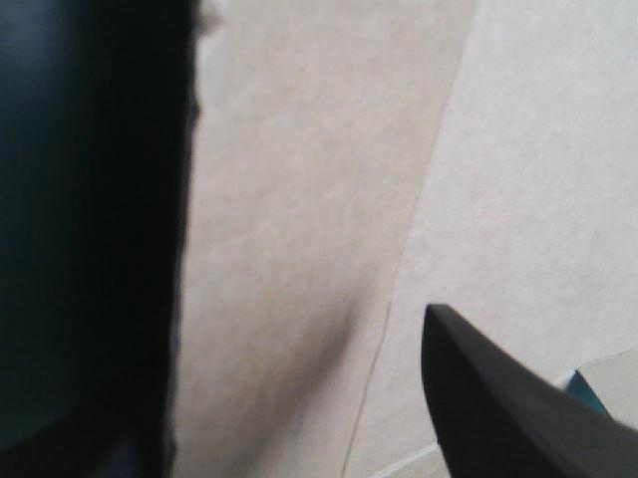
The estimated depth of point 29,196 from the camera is nine centimetres.
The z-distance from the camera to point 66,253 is ten centimetres.
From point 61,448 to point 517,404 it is six centimetres.
